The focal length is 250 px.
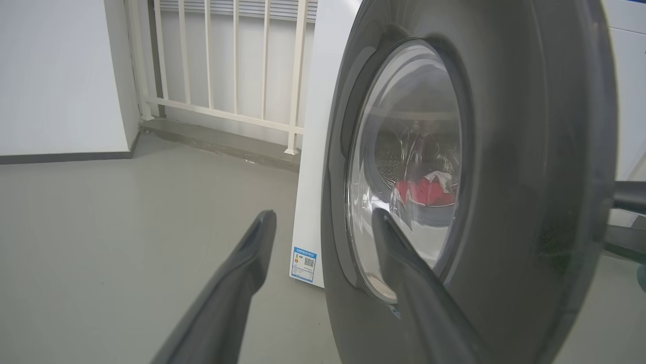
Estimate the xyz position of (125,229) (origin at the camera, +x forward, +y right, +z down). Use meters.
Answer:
(0.880, -0.720, 0.113)

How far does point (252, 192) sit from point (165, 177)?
0.477m

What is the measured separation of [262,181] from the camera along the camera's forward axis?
1.405 metres

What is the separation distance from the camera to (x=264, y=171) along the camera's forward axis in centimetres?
154.8

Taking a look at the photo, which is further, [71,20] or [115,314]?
[71,20]

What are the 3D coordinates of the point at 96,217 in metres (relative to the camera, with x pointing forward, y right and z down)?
(0.919, -0.872, 0.072)

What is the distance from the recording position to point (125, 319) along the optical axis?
1.912 feet

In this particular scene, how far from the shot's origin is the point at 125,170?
130.5cm

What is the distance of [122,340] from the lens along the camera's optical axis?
1.756 feet

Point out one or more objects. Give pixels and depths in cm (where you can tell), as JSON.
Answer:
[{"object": "door ring", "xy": [530, 177]}, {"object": "white railing", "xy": [236, 60], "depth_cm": 146.7}]

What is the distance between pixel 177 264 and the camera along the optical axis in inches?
30.34

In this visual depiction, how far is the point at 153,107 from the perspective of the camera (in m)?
1.812

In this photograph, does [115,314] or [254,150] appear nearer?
[115,314]

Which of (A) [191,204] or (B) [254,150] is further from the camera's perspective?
(B) [254,150]

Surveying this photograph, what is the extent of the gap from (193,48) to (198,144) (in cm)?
61.1

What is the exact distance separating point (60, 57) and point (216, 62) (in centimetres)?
75.0

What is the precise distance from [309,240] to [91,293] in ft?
1.950

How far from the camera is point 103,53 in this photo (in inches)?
45.26
